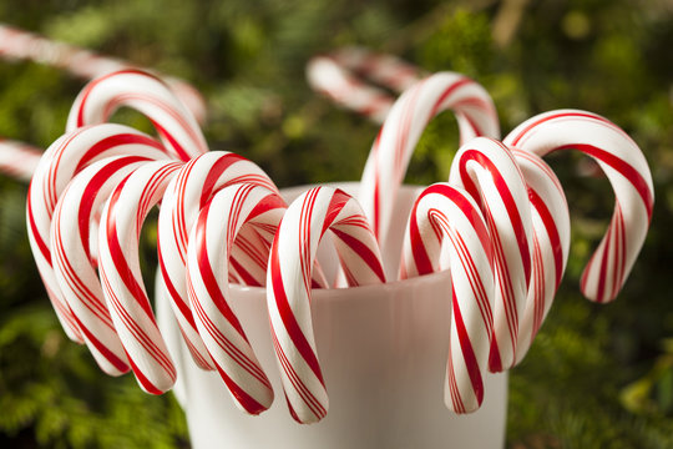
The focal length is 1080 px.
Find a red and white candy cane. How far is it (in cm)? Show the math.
Location: (299, 287)
Edge pixels: (292, 414), (329, 187)
Span in pixels = sqrt((329 - 292)^2 + (414 - 187)^2) = 230 px
Physical span: about 5.4 cm
Depth = focal length * physical span / span in pixels = 1080 * 5.4 / 230 = 25.4 cm
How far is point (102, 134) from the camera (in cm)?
30.1
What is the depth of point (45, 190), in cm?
29.2
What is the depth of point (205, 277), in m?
0.249
